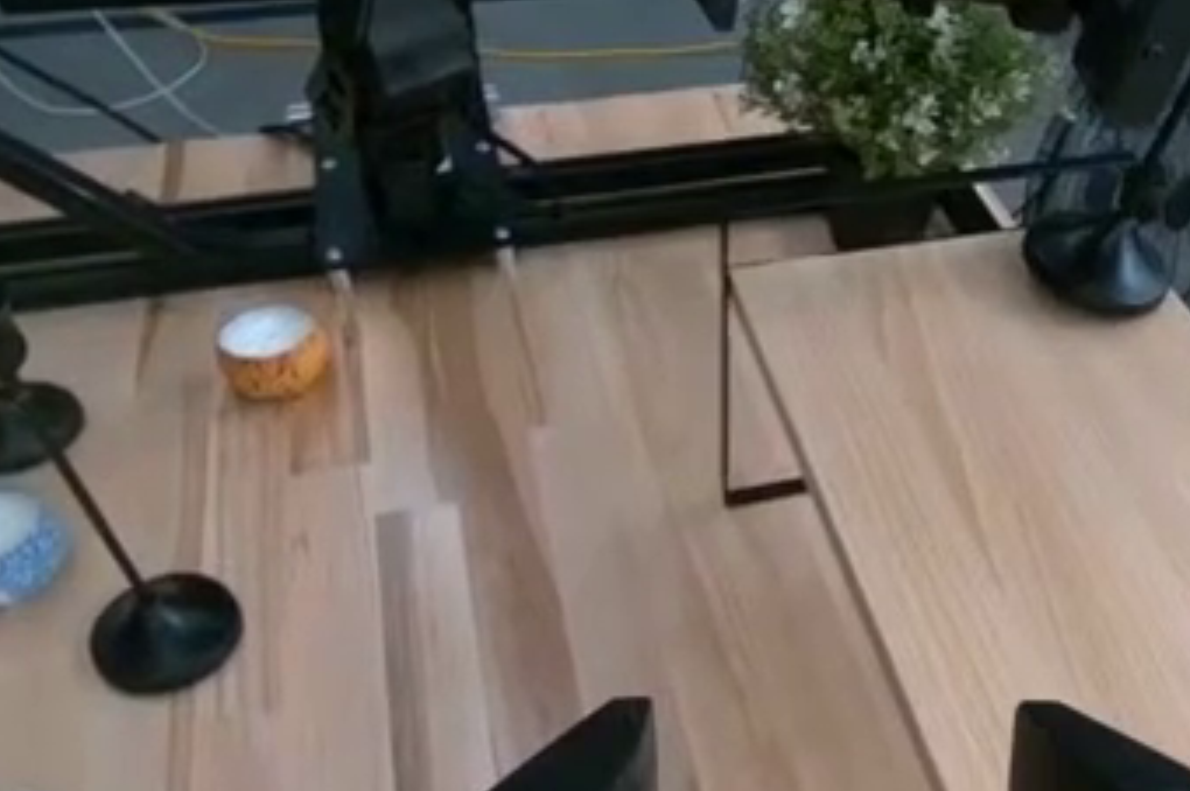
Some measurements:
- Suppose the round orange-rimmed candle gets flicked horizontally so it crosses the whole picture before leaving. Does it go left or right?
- Right.
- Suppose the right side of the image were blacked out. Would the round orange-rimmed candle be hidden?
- No.
